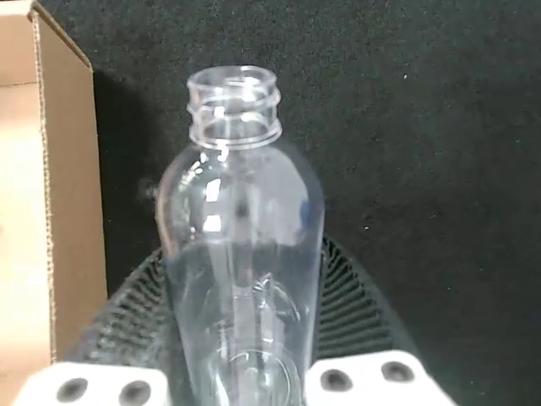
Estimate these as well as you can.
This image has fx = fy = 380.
How much is the distance from the spot at <450, 381> to the spot at <184, 55>?
a. 5 cm
b. 10 cm
c. 20 cm
c. 20 cm
how far away is the spot at <489, 170> from the camera in this shot
a. 71 cm
b. 18 cm
c. 36 cm
b. 18 cm
distance from the spot at <489, 170> to the spot at <430, 271>?
a. 6 cm
b. 12 cm
a. 6 cm
